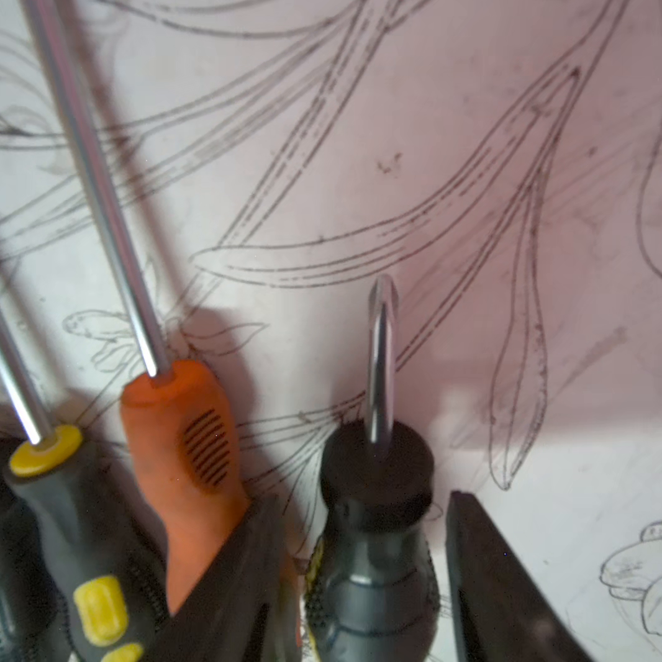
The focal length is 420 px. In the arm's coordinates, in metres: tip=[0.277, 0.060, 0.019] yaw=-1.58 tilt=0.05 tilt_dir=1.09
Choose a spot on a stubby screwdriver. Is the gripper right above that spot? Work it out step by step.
Stubby screwdriver: at (374, 562)
Going straight down, the gripper lands at: (366, 521)
Offset right in the picture ≈ 0.002 m
Offset up in the picture ≈ -0.001 m
Picture right, in the arm's axes = (cos(yaw), sin(yaw)) = (cos(-1.58), sin(-1.58)) = (-0.009, -1.000)
Picture up, in the arm's axes = (-sin(yaw), cos(yaw)) = (1.000, -0.009)
Move = offset right × picture right + offset up × picture up = 0.002 × (-0.009, -1.000) + (-0.001) × (1.000, -0.009) = (-0.001, -0.002) m
New position = tip + move = (0.277, 0.060) + (-0.001, -0.002) = (0.276, 0.058) m
Distance to move = √((-0.001)² + (-0.002)²) = 0.002 m
Lined up (within 0.02 m)? 0.002 < 0.02, so yes
